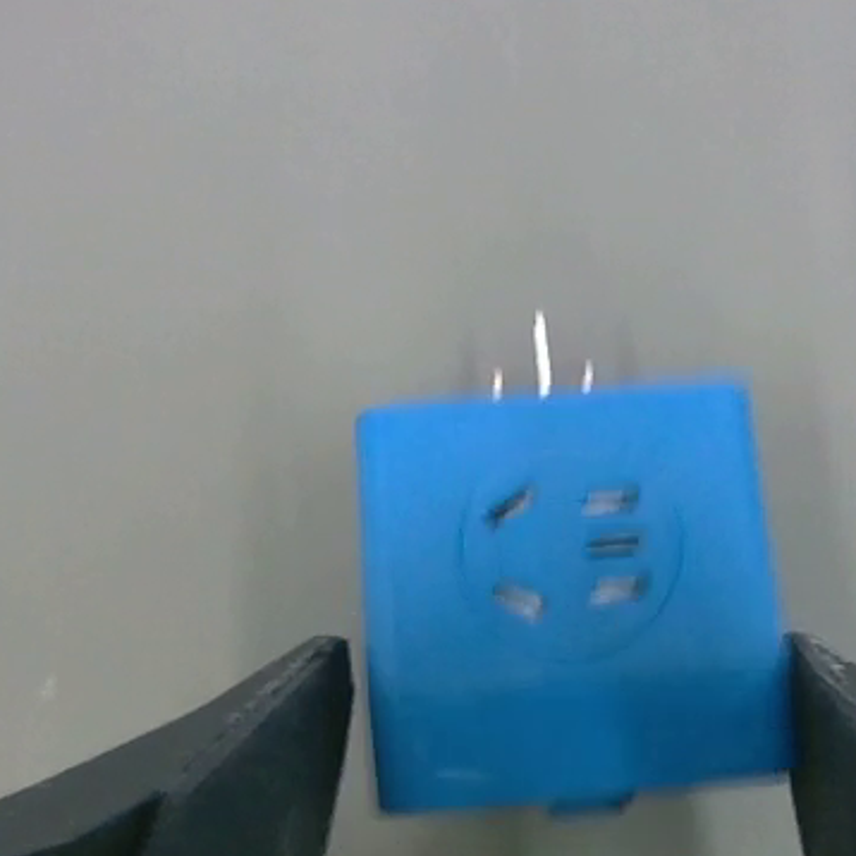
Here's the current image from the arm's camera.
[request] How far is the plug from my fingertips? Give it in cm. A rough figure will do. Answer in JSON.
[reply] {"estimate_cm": 2}
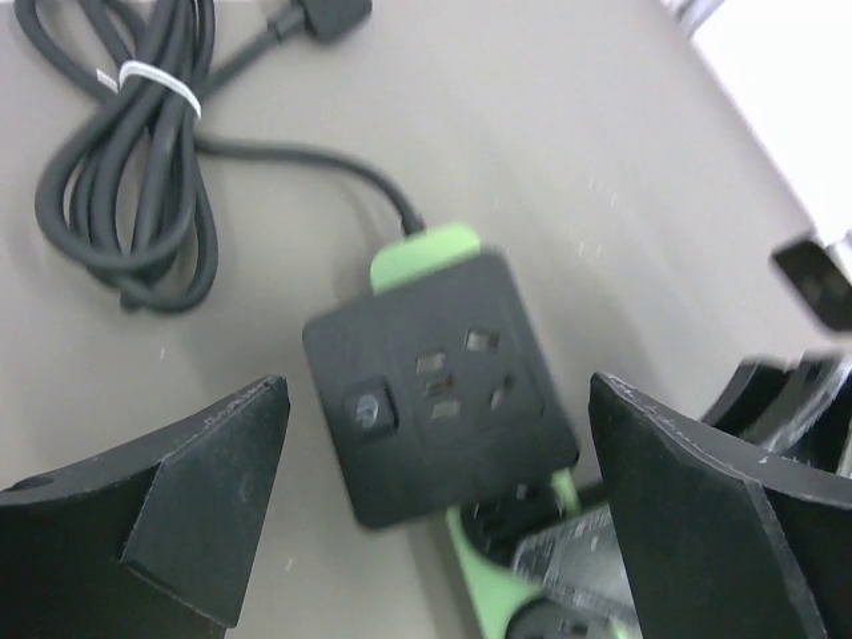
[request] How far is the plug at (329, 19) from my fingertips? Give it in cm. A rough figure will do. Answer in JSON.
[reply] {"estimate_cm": 21}
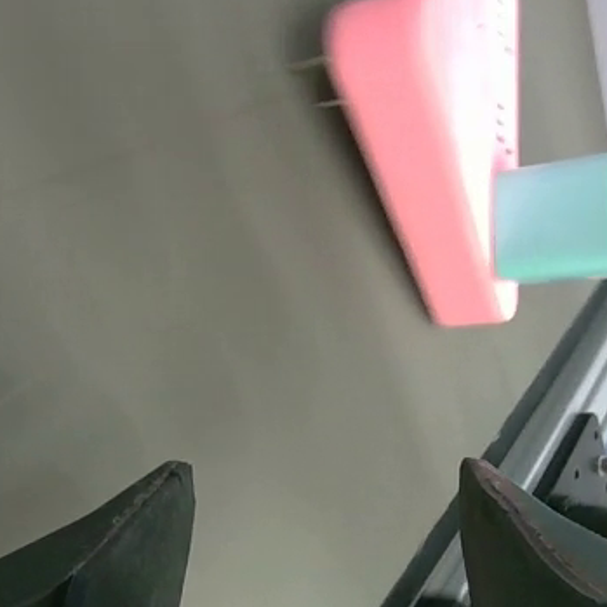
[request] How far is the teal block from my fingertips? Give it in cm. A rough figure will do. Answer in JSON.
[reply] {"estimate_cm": 15}
